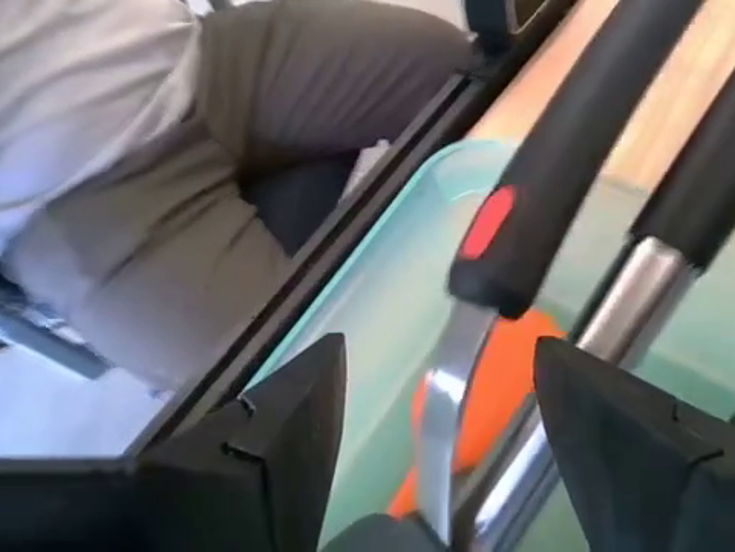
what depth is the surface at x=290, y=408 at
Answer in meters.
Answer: 0.072 meters
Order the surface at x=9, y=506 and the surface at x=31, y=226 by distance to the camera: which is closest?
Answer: the surface at x=9, y=506
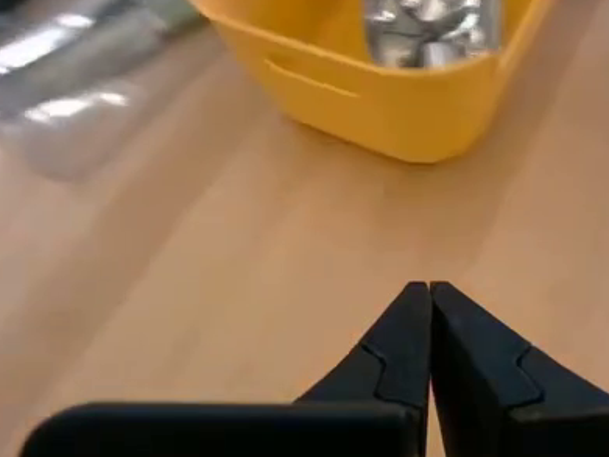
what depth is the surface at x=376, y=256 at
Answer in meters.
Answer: 0.230 meters
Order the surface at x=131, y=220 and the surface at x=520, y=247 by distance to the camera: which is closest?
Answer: the surface at x=520, y=247
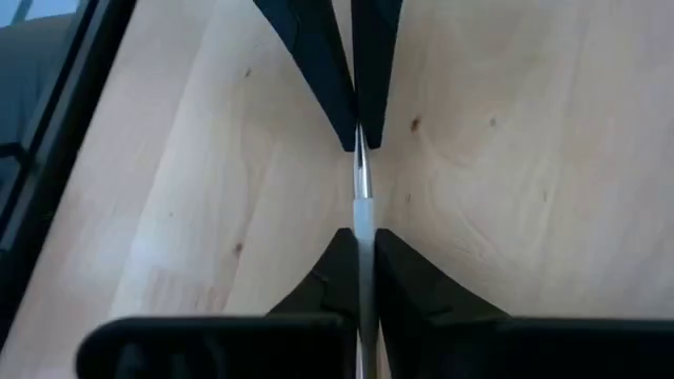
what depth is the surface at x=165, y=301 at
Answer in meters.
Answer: 0.096 meters
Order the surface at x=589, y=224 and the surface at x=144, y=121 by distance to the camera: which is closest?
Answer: the surface at x=589, y=224
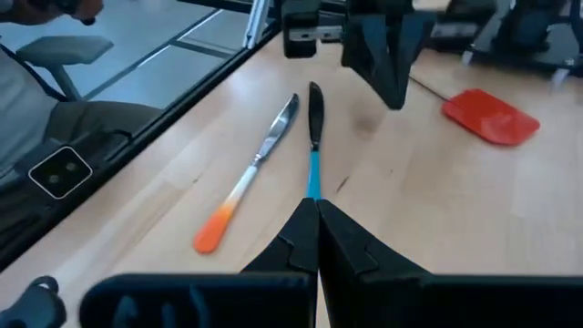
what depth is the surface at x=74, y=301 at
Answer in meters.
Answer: 0.241 meters
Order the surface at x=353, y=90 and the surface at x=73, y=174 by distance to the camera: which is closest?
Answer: the surface at x=73, y=174
